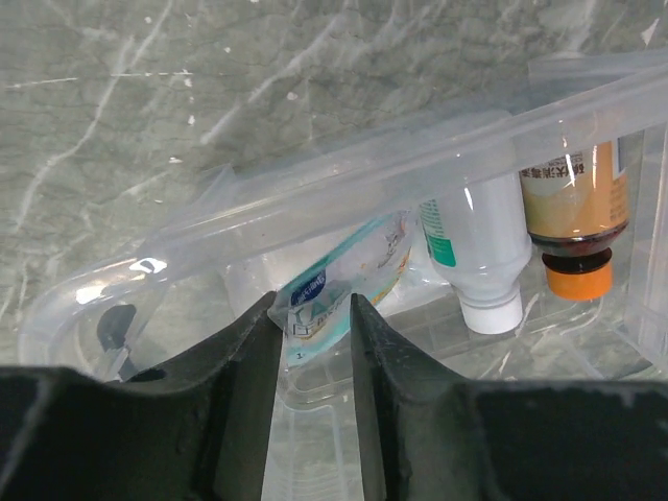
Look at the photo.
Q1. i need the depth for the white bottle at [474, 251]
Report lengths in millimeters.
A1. 175

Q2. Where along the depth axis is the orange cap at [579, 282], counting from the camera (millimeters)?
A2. 192

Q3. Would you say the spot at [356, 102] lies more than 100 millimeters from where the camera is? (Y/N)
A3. Y

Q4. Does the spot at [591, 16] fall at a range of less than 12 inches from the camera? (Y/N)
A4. Y

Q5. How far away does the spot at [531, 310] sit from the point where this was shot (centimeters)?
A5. 24.0

